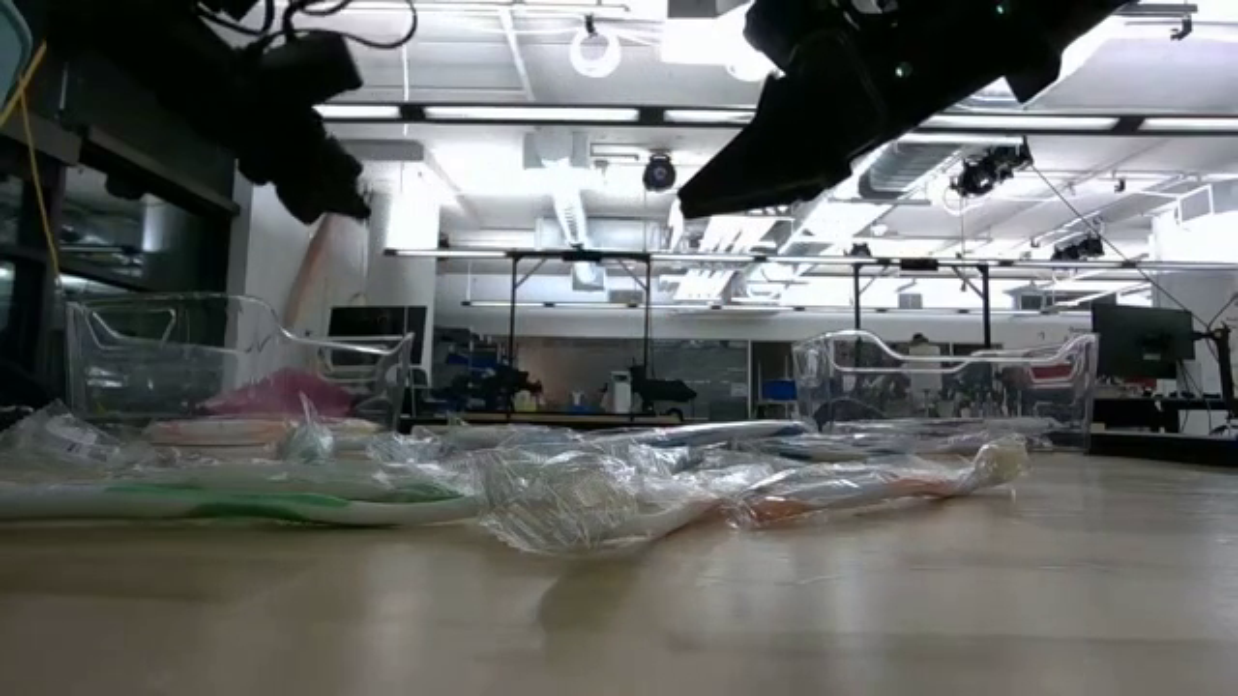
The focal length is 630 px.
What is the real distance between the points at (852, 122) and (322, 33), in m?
0.379
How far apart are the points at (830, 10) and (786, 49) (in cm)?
7.2
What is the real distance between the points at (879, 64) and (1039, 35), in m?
0.085
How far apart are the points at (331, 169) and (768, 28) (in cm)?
28.4
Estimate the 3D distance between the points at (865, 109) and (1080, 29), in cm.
18.5
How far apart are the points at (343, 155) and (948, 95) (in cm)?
36.7
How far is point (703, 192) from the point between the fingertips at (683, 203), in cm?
3.6
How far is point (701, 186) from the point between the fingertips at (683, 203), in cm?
3.6
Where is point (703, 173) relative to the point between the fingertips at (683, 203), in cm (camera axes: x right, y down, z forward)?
0.7, -0.9, -3.8
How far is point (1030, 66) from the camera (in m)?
0.350
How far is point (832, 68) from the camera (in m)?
0.287
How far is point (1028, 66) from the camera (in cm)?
35.1
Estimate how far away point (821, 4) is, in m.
0.349
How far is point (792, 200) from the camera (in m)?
0.421
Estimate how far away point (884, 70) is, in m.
0.344
